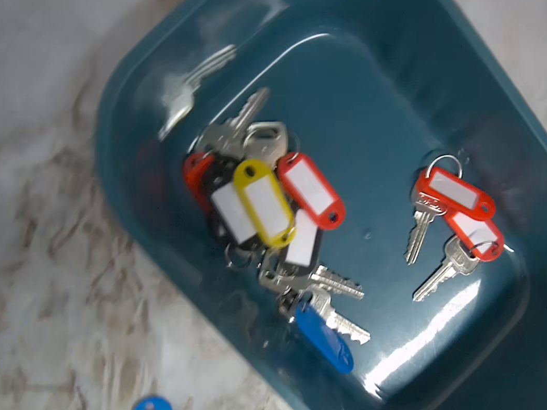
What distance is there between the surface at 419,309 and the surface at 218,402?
Estimated: 135mm.

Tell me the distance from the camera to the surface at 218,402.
The depth is 211mm.

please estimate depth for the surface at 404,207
It's 208mm away.

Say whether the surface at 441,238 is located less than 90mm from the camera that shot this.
no

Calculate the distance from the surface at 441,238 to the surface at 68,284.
Looks like 217mm.

